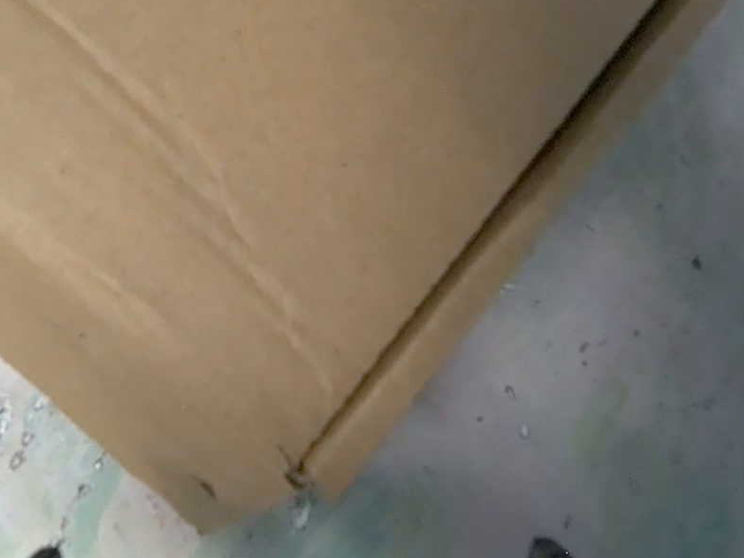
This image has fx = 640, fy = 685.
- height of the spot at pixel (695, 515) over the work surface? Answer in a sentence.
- Relative to the work surface, the height of the spot at pixel (695, 515) is 0.0cm.
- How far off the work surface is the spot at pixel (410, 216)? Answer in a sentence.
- Relative to the work surface, the height of the spot at pixel (410, 216) is 4.3cm.
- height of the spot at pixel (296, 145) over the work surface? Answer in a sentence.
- The spot at pixel (296, 145) is 4.3cm above the work surface.
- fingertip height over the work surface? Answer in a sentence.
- The tool tip's height over the work surface is 4.3cm.
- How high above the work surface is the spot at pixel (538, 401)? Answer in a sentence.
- Relative to the work surface, the height of the spot at pixel (538, 401) is 0.0cm.
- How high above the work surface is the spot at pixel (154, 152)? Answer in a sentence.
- The spot at pixel (154, 152) is 4.4cm above the work surface.
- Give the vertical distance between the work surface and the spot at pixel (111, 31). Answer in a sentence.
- Measured up from the work surface, the spot at pixel (111, 31) is at 4.4cm.
